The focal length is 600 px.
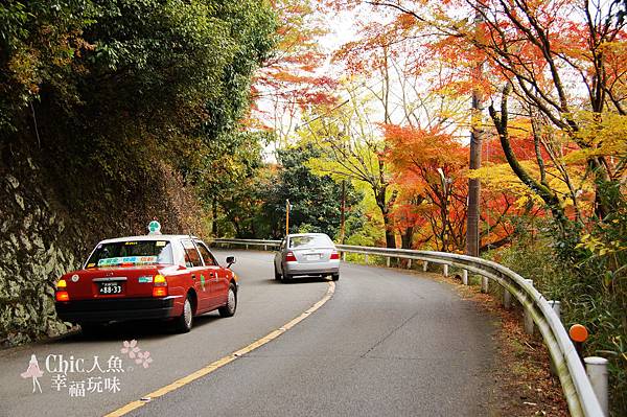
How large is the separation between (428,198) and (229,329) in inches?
729

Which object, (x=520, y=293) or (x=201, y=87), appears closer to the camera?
(x=520, y=293)

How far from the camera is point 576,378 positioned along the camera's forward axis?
3936 mm

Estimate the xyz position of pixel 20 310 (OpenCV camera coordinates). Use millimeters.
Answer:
(-4597, 1606, 9391)

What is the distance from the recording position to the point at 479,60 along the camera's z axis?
496 inches

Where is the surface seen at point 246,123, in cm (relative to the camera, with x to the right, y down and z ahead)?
(-252, -317, 2241)

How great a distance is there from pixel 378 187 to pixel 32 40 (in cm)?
2264

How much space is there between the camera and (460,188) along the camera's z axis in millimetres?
24625

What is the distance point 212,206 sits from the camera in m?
49.2

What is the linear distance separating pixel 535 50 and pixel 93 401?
1070 centimetres

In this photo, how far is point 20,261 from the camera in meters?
9.84

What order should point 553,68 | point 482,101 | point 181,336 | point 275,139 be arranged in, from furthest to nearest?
1. point 275,139
2. point 482,101
3. point 553,68
4. point 181,336

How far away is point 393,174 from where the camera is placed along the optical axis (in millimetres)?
29422

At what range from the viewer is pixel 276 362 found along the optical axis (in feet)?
23.8

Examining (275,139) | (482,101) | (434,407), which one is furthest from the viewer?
(275,139)

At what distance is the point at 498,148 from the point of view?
2281 cm

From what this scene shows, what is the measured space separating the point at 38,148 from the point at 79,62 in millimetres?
2028

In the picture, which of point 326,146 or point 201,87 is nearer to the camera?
point 201,87

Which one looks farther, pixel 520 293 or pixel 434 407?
pixel 520 293

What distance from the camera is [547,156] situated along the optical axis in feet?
66.7

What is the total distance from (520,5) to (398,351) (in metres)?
6.54

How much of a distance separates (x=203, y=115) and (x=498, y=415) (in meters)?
10.9

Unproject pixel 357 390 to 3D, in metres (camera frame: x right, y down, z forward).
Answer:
(0.44, 1.80, 5.93)
